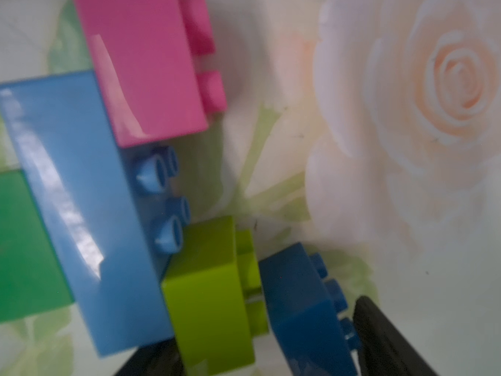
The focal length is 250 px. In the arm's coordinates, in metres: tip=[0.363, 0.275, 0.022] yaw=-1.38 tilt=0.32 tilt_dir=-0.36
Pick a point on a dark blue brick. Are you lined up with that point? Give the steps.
Dark blue brick: pixel (306, 313)
Where the gripper would land: (275, 305)
Gap right in the image: about 0.005 m
Gap up in the image: about 0.015 m, ignoring height (the point only appears below the landing spot because of the viewpoint)
Image right, in the arm's axes = (cos(yaw), sin(yaw)) = (cos(-1.38), sin(-1.38)) = (0.190, -0.982)
Image up, in the arm's axes = (-sin(yaw), cos(yaw)) = (0.982, 0.190)
Move = gap right * image right + gap up * image up = 0.005 * (0.190, -0.982) + 0.015 * (0.982, 0.190) = (0.016, -0.002) m
New position = tip + move = (0.363, 0.275) + (0.016, -0.002) = (0.379, 0.273) m
Length of the move = sqrt(0.016^2 + (-0.002)^2) = 0.016 m
Lined up (within 0.02 m)? 0.016 < 0.02, so yes
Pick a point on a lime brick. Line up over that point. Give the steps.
Lime brick: pixel (210, 294)
Where the gripper would land: (275, 305)
Gap right in the image: about -0.021 m
Gap up in the image: about 0.025 m
Image right, in the arm's axes = (cos(yaw), sin(yaw)) = (cos(-1.38), sin(-1.38)) = (0.190, -0.982)
Image up, in the arm's axes = (-sin(yaw), cos(yaw)) = (0.982, 0.190)
Move = gap right * image right + gap up * image up = -0.021 * (0.190, -0.982) + 0.025 * (0.982, 0.190) = (0.021, 0.025) m
New position = tip + move = (0.363, 0.275) + (0.021, 0.025) = (0.384, 0.300) m
Length of the move = sqrt(0.021^2 + 0.025^2) = 0.033 m
Already lined up (within 0.02 m)? 0.033 >= 0.02, so no
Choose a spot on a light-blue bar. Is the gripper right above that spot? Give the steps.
Light-blue bar: pixel (79, 201)
Where the gripper would land: (275, 305)
Gap right in the image: about -0.051 m
Gap up in the image: about 0.048 m
Image right, in the arm's axes = (cos(yaw), sin(yaw)) = (cos(-1.38), sin(-1.38)) = (0.190, -0.982)
Image up, in the arm's axes = (-sin(yaw), cos(yaw)) = (0.982, 0.190)
Move = gap right * image right + gap up * image up = -0.051 * (0.190, -0.982) + 0.048 * (0.982, 0.190) = (0.037, 0.059) m
New position = tip + move = (0.363, 0.275) + (0.037, 0.059) = (0.400, 0.334) m
Length of the move = sqrt(0.037^2 + 0.059^2) = 0.070 m
Lined up (within 0.02 m)? 0.070 >= 0.02, so no
